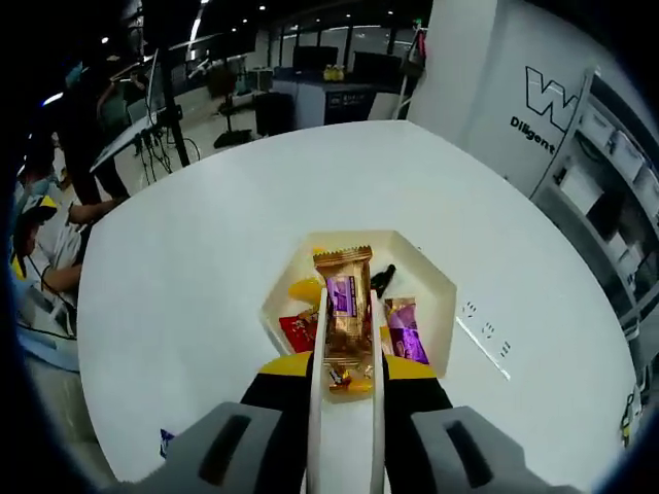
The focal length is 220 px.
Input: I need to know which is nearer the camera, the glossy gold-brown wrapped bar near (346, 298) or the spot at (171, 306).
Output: The glossy gold-brown wrapped bar near (346, 298)
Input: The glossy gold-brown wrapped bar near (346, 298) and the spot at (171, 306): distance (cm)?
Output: 24.5 cm
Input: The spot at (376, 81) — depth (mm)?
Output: 1786 mm
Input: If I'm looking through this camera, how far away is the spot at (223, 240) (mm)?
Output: 292 mm
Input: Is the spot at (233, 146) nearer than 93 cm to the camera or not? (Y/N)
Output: N
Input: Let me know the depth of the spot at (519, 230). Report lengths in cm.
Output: 40.1 cm
